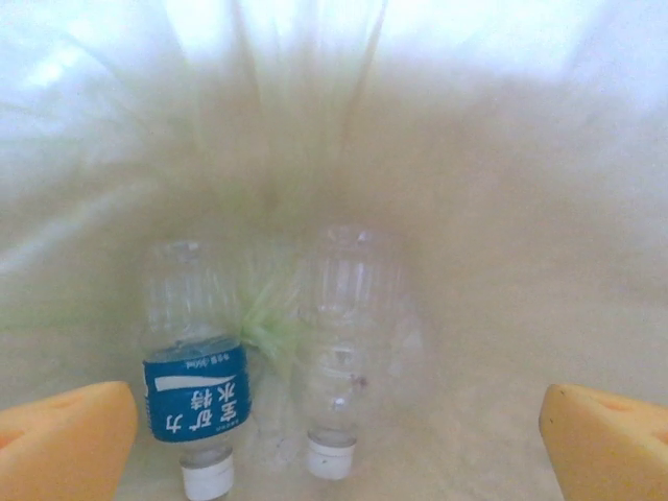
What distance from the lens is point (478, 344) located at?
0.208 meters

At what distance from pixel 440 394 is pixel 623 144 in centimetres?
16.8

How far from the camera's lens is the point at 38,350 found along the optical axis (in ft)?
0.654

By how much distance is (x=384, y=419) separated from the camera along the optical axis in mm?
271

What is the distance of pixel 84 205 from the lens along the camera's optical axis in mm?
189

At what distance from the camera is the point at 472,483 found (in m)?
0.200

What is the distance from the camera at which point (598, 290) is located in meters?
0.135

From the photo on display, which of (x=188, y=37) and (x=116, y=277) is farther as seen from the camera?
(x=116, y=277)

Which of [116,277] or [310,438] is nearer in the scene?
[116,277]

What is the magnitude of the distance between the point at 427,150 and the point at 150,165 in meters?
0.132

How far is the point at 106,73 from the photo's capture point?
5.75 inches

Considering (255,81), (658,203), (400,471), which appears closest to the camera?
(658,203)

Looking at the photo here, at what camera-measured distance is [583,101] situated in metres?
0.116

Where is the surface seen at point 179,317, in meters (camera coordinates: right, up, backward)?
(-0.090, -0.038, -0.243)

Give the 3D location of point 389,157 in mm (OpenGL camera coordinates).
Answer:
(26, 43, -185)

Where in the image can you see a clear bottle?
[350,334]

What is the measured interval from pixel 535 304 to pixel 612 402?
0.088 m

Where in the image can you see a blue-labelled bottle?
(194, 371)

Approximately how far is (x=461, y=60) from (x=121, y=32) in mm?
109
